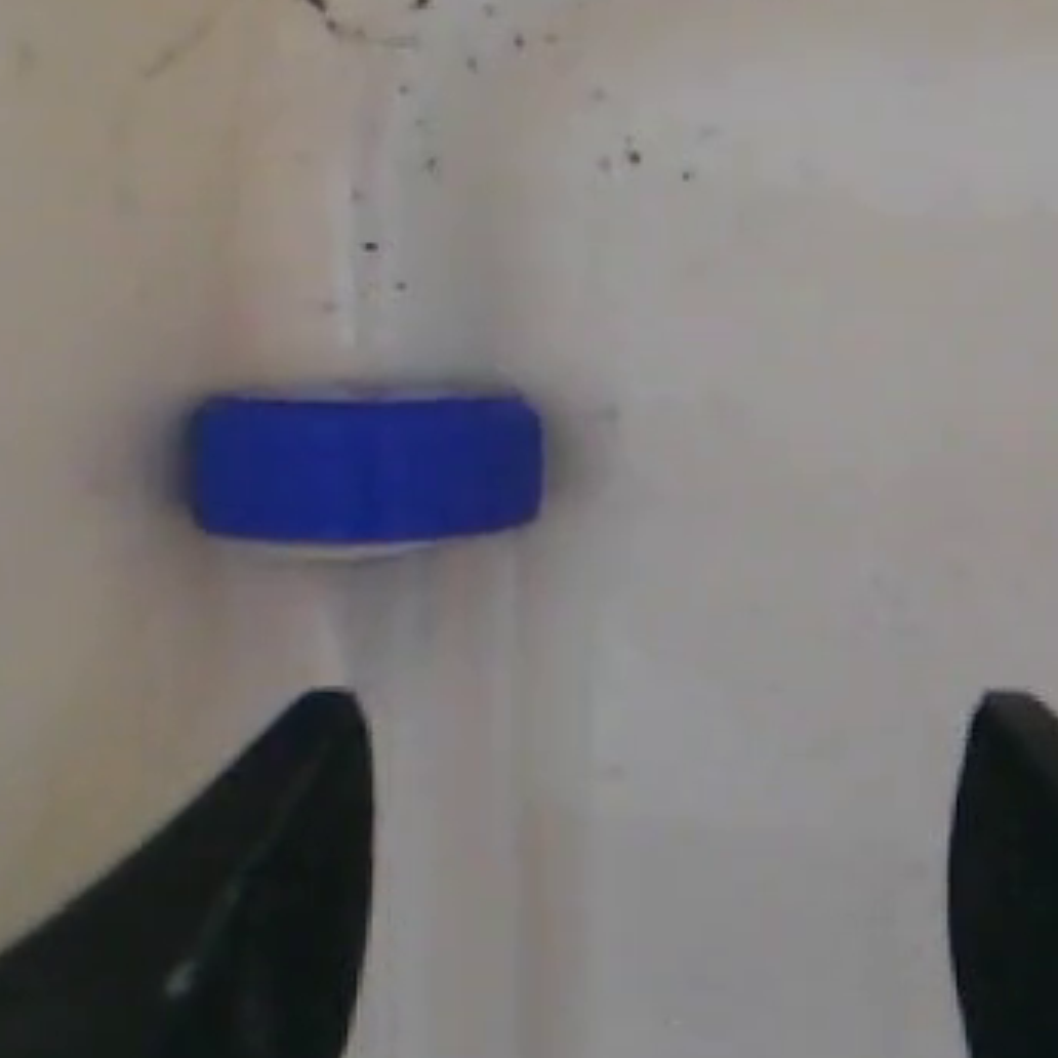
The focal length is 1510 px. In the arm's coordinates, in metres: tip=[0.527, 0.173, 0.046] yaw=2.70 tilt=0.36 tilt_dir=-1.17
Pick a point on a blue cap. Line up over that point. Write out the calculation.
Blue cap: pixel (330, 472)
Where the gripper would land: (760, 678)
Error right in the picture: about -0.037 m
Error up in the picture: about 0.021 m
Picture right, in the arm's axes = (cos(yaw), sin(yaw)) = (cos(2.70), sin(2.70)) = (-0.904, 0.427)
Picture up, in the arm's axes = (-sin(yaw), cos(yaw)) = (-0.427, -0.904)
Move = error right * picture right + error up * picture up = -0.037 * (-0.904, 0.427) + 0.021 * (-0.427, -0.904) = (0.024, -0.035) m
Goal = tip + move = (0.527, 0.173) + (0.024, -0.035) = (0.551, 0.138) m
Distance to move = sqrt(0.024^2 + (-0.035)^2) = 0.042 m
Lined up before the move (within 0.02 m)? 0.042 >= 0.02, so no
